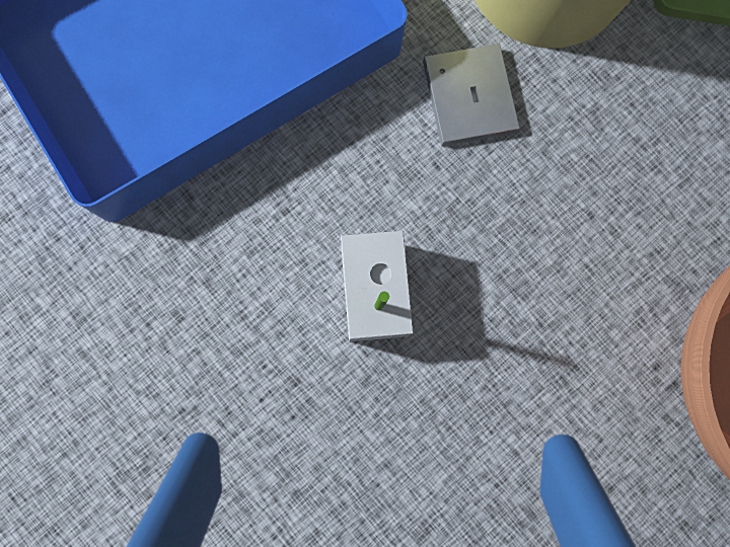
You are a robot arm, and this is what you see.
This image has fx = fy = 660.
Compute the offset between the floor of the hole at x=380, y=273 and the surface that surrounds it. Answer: 0.6 centimeters
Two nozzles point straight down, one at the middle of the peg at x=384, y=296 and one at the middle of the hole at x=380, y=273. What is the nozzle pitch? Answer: 2.1 centimeters
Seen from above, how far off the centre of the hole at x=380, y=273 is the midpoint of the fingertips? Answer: 8.6 centimeters
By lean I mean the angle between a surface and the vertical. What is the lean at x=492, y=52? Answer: 90°
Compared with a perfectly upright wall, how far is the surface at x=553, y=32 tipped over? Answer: 3°
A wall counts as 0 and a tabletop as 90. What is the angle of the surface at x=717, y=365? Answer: 90°
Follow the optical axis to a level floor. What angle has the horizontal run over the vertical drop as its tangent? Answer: 8°
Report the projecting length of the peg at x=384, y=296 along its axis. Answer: 6.1 centimeters
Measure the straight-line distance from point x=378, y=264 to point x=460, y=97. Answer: 14.8 centimeters
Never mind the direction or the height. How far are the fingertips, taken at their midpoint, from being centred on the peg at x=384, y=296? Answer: 6.5 centimeters
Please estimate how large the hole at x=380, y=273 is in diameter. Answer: 1.4 centimeters
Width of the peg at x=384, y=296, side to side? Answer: 0.6 centimeters
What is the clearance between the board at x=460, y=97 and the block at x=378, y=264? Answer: 8.1 centimeters
